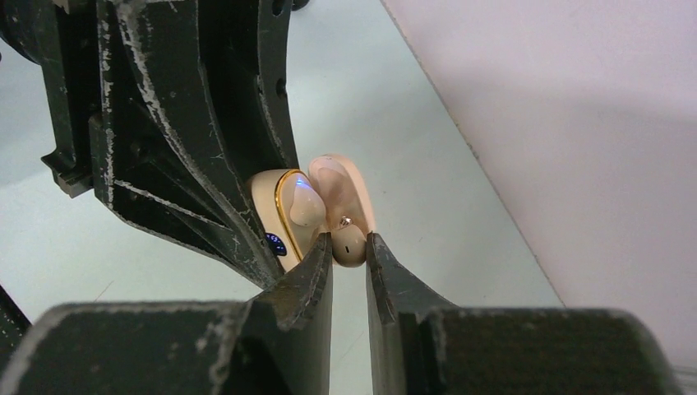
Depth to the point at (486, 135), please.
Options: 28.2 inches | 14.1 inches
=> 28.2 inches
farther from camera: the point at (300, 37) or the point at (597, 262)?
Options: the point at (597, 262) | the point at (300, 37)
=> the point at (597, 262)
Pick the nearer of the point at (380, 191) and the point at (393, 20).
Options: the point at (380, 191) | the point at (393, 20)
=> the point at (380, 191)
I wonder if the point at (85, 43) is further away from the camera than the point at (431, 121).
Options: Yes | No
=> No
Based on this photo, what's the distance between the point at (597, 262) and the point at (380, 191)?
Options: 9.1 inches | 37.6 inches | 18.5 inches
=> 18.5 inches
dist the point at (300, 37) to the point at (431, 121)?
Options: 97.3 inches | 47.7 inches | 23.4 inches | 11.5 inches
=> 11.5 inches
